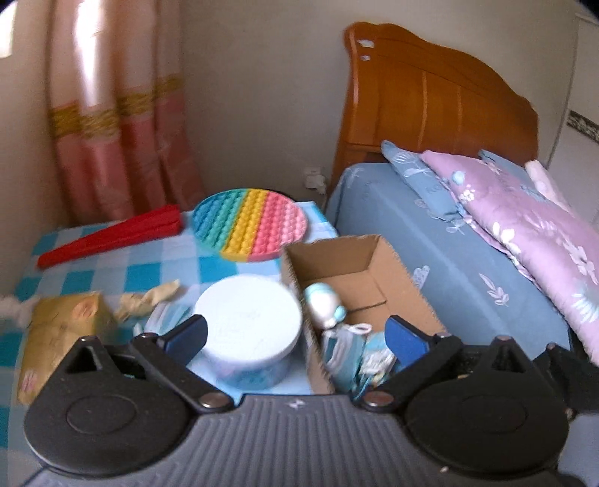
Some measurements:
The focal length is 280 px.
how far away is the spot at (137, 420) from the camera in this shot

1.9 inches.

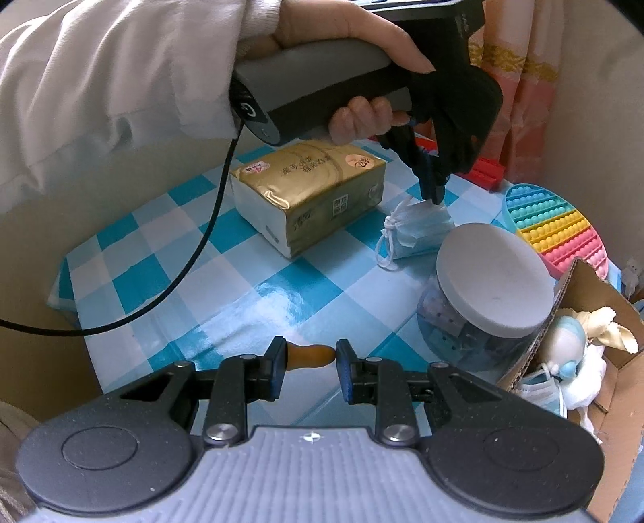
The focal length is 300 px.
how far away is the spot at (140, 311) from the camera in this shot

9.5 inches.

